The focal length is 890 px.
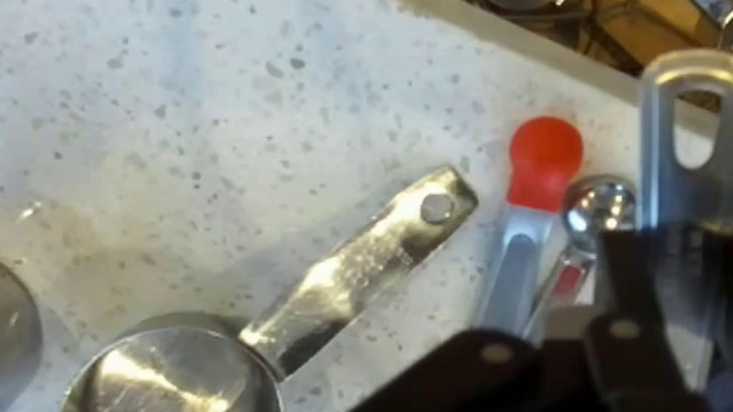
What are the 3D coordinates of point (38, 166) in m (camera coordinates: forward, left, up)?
(0.265, 0.089, 0.011)

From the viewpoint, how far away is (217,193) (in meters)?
0.258

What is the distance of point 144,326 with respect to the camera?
26.3 cm

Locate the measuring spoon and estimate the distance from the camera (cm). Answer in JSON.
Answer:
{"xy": [688, 192], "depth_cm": 16.4}

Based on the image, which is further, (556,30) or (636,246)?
(556,30)

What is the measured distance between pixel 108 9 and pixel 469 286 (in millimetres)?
121

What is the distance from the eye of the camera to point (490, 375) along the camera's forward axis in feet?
0.377

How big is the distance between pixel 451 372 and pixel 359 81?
0.435 ft

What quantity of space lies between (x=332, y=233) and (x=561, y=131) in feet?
0.236

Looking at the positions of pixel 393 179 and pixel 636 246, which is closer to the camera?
pixel 636 246

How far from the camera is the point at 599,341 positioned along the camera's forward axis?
123 millimetres

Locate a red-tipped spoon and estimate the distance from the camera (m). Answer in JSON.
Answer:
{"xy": [544, 159], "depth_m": 0.225}

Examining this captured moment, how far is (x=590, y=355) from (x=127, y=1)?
168 millimetres

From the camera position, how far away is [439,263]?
0.828 ft

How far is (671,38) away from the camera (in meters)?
0.355

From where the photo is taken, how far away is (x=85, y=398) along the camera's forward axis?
0.248 m

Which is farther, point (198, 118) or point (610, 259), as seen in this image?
point (198, 118)

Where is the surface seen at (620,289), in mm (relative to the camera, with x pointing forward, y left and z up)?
(141, -42, -14)

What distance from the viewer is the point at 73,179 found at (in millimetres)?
264
